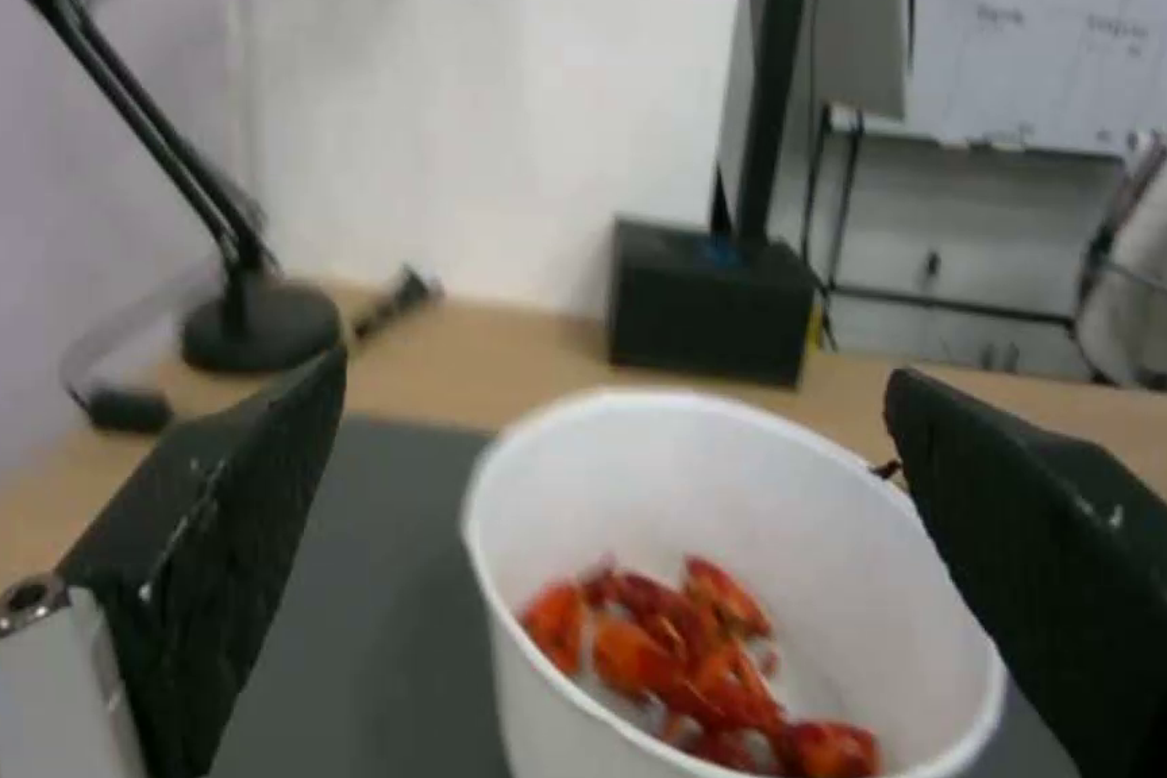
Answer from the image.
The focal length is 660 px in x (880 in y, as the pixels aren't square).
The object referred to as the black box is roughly 8.0 inches long.
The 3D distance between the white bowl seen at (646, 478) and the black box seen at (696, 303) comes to 11.4 inches.
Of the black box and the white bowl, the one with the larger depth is the black box.
